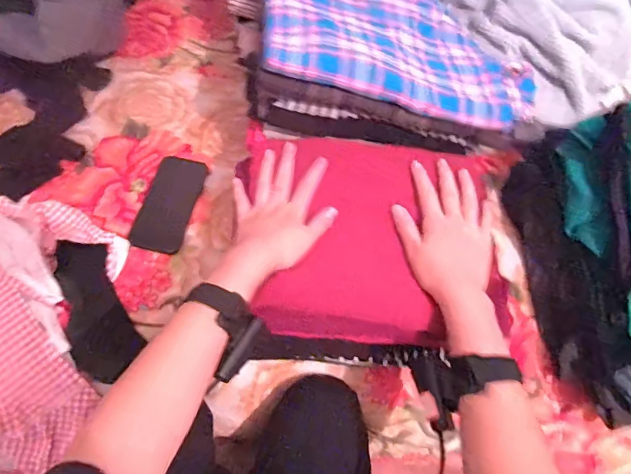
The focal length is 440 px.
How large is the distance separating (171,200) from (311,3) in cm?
35.0

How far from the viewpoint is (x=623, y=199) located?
1.778 feet

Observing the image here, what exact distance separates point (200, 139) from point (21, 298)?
1.202 ft

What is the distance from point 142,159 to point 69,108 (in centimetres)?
16.3

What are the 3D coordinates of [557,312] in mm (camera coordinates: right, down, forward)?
(310, 96, 620)

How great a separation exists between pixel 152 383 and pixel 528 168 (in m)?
0.60

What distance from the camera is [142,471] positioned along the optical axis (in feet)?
1.04

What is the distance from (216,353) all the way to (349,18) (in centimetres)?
46.3

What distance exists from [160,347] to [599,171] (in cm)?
54.1

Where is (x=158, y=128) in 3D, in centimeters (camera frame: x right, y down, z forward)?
(-27.8, -19.2, 73.9)

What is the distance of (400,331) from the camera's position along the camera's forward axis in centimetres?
49.2

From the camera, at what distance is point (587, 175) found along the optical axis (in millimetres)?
584

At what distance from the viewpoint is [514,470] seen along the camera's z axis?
36.7 centimetres

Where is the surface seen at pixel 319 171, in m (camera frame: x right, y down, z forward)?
(0.003, -0.082, 0.544)

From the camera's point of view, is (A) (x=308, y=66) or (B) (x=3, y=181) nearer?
(A) (x=308, y=66)

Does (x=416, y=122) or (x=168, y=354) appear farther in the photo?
(x=416, y=122)

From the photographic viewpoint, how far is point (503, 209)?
722 mm

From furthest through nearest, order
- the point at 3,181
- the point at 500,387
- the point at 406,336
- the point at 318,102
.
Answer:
1. the point at 3,181
2. the point at 318,102
3. the point at 406,336
4. the point at 500,387

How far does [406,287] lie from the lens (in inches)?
19.81

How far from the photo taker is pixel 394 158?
562mm

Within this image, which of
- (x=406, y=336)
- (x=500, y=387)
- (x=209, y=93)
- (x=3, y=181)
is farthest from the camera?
(x=209, y=93)

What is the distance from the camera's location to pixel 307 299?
0.51 m

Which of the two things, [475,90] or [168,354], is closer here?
[168,354]
